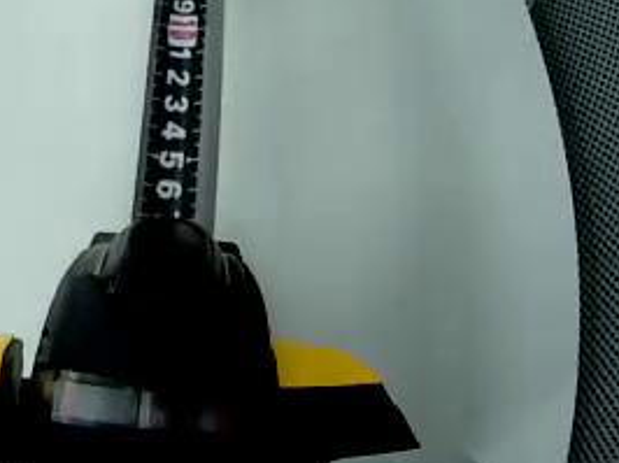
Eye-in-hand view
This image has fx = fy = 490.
the blade at pixel x=182, y=47 camera range	17.8 centimetres
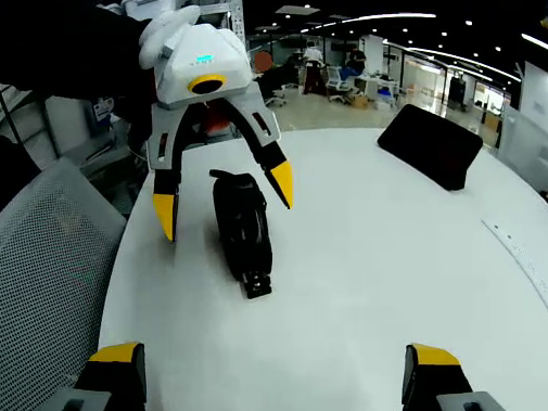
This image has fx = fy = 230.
pixel x=392, y=203 camera range	31.3 centimetres
